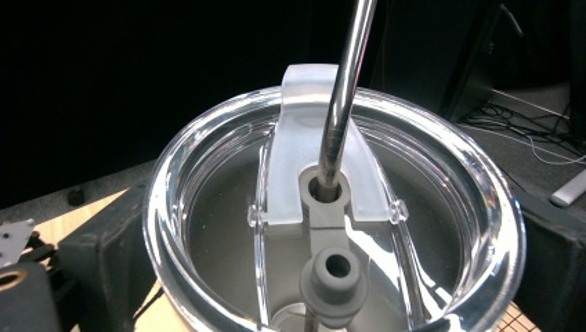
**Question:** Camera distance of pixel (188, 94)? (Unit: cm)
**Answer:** About 114.4 centimetres.

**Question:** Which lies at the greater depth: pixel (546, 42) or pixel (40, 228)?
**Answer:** Pixel (546, 42).

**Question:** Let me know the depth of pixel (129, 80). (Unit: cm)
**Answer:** About 98.2 centimetres.

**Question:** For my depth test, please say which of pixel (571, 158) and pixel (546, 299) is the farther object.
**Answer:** Pixel (571, 158).

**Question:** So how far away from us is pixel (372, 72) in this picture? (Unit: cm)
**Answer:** About 153.7 centimetres.

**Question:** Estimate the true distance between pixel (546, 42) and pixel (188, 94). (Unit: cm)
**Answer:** About 181.5 centimetres.

